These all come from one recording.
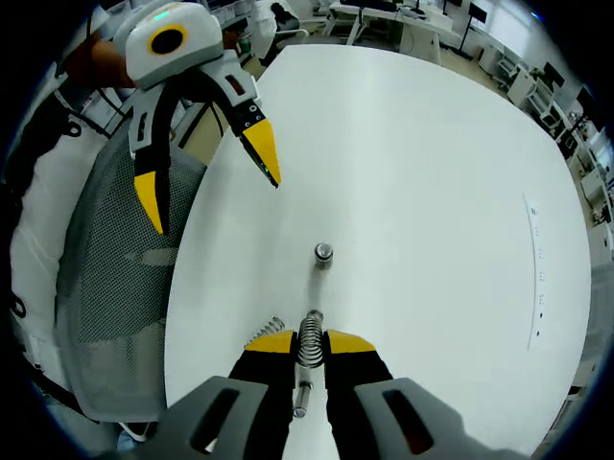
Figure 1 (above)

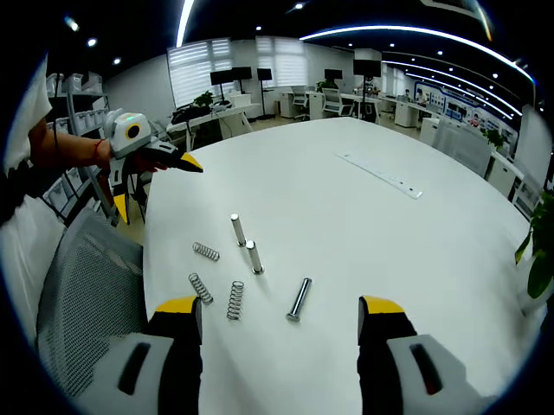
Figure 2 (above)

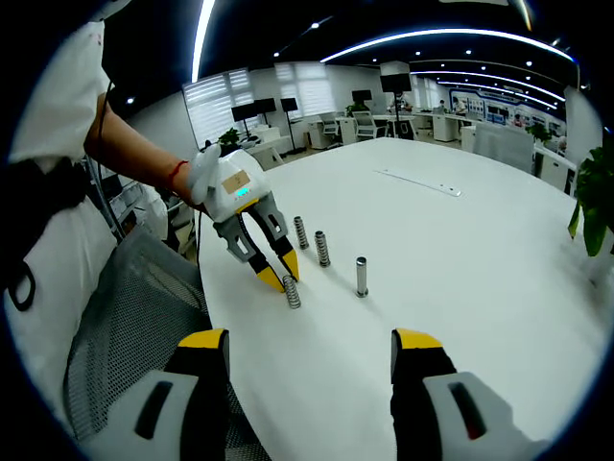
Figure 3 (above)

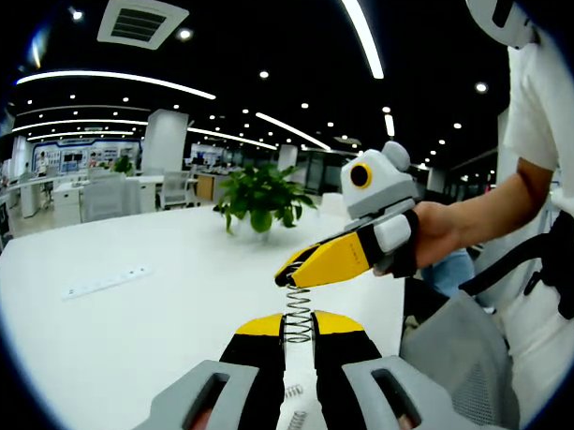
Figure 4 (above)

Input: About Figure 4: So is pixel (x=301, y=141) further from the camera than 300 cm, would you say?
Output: Yep
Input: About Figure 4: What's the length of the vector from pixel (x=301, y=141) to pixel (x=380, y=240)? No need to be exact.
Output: Roughly 614 cm in a straight line.
